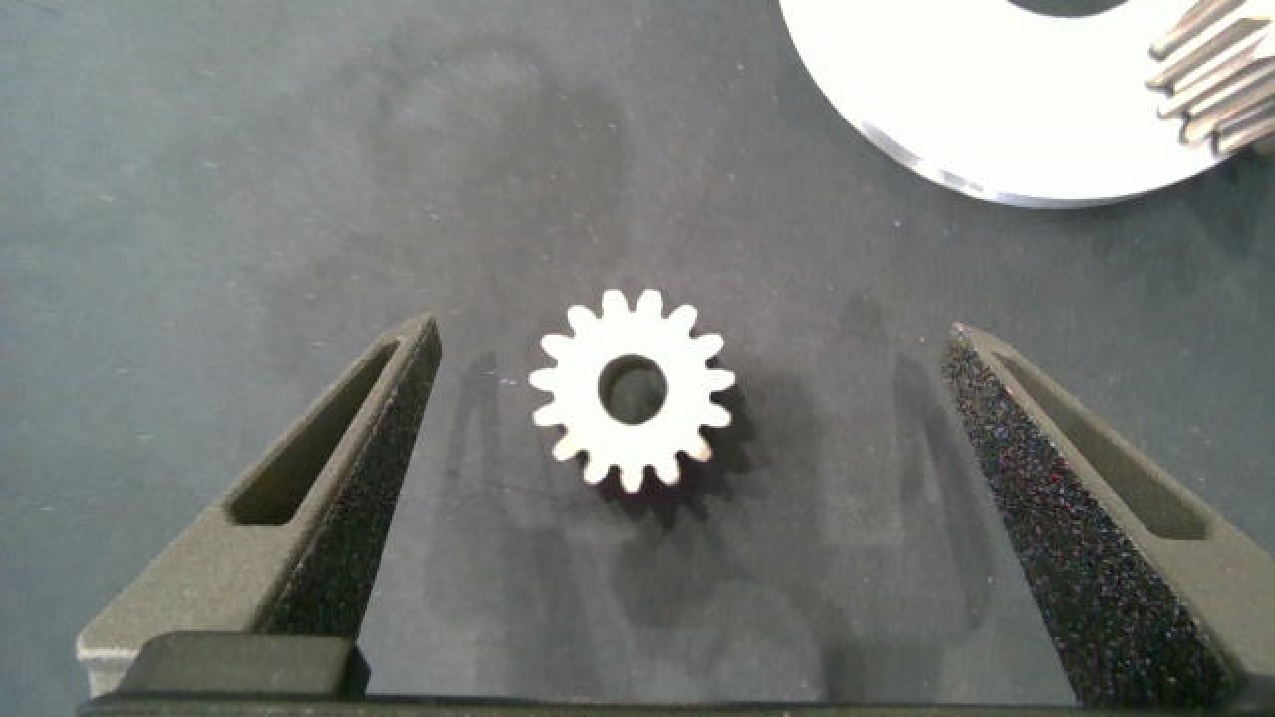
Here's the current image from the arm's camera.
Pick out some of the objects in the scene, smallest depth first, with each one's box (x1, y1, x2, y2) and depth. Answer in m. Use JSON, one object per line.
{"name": "small silver gear", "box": [530, 289, 735, 494], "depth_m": 0.136}
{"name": "metal gear shaft", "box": [1148, 0, 1275, 155], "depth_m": 0.137}
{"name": "silver metal ring", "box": [781, 0, 1221, 207], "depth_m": 0.156}

